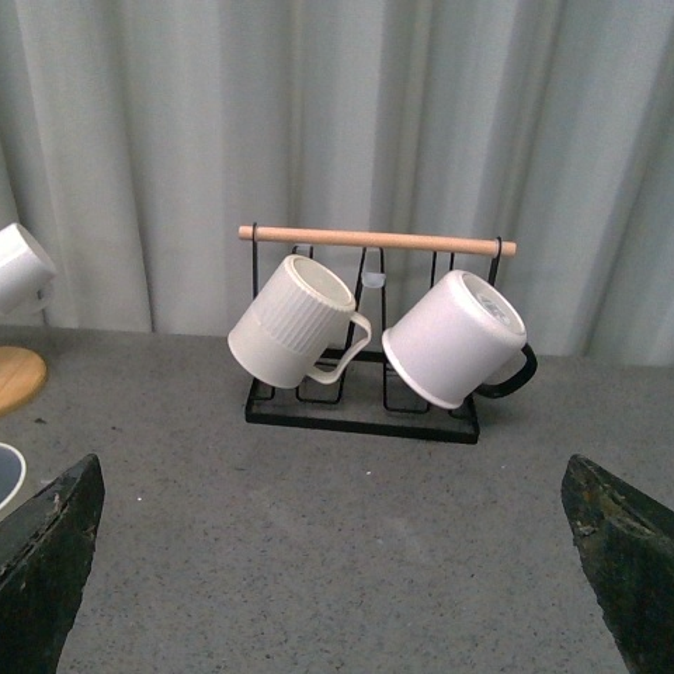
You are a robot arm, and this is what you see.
The gripper must shift which way to line up with the cup near column 464, row 330, left or right?
Right.
What distance along the pointing axis separates the jaws from the cup near column 464, row 330 (millimeters)?
312 millimeters.
